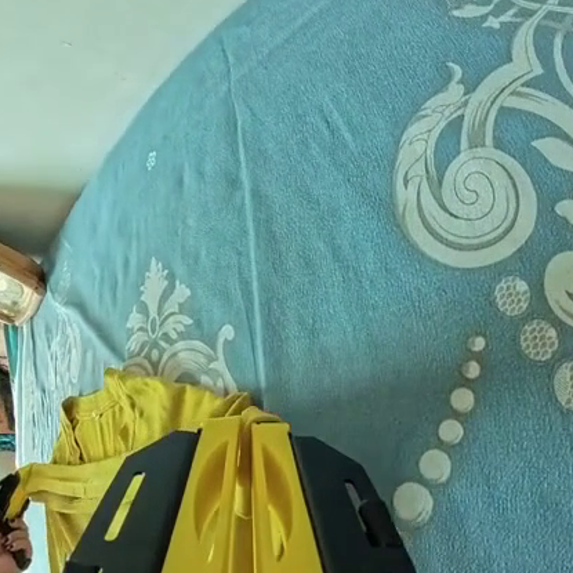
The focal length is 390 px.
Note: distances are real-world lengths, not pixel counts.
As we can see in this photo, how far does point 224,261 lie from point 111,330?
27.4 cm

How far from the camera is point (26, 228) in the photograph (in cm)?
89.9

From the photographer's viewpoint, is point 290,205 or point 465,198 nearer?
point 465,198

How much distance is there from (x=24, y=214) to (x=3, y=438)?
2566 mm

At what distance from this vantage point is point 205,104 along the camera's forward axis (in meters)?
0.442

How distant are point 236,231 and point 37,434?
0.886 metres

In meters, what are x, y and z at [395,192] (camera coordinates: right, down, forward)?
(0.067, -0.060, 0.243)

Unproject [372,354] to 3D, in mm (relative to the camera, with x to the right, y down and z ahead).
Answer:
(51, 38, 226)

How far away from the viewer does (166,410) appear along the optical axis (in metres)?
0.349

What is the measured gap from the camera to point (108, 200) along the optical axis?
0.637 metres

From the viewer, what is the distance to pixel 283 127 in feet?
1.098

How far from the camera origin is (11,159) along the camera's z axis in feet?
2.214

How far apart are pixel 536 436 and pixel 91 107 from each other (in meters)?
0.735

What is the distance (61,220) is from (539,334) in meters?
1.011

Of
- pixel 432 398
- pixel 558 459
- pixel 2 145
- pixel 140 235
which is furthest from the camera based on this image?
pixel 2 145

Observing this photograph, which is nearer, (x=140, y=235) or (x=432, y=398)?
(x=432, y=398)

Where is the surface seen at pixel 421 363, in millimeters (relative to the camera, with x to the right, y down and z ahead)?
(73, 38, 201)

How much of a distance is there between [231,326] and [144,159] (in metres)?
0.348

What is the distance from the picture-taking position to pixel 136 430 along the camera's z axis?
0.403 metres

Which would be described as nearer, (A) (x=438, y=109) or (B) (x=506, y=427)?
(B) (x=506, y=427)

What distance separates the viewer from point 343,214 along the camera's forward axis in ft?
0.883

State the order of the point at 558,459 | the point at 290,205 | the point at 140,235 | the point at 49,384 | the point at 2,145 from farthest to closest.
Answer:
the point at 49,384, the point at 2,145, the point at 140,235, the point at 290,205, the point at 558,459

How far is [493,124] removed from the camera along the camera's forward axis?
8.07 inches
